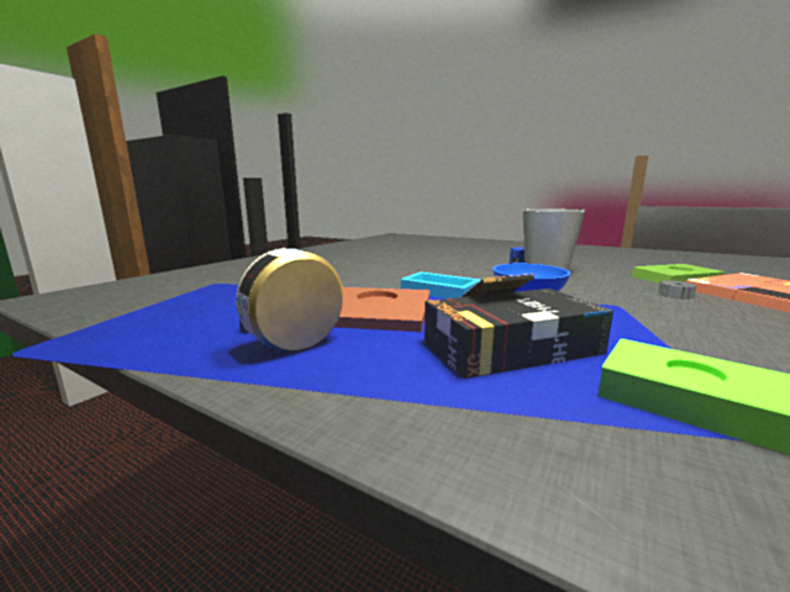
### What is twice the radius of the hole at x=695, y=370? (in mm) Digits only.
31

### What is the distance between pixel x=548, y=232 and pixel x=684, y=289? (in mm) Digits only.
182

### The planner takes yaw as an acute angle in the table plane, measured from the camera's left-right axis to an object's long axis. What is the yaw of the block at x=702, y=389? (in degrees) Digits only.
40

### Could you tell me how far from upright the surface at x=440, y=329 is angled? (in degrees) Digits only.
0

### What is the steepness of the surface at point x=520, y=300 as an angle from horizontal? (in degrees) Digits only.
0

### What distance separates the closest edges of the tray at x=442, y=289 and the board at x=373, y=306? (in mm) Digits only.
15

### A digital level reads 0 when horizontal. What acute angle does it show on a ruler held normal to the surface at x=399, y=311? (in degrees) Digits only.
90

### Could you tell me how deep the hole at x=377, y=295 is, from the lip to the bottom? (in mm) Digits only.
8

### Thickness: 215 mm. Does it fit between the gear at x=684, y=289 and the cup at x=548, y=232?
no

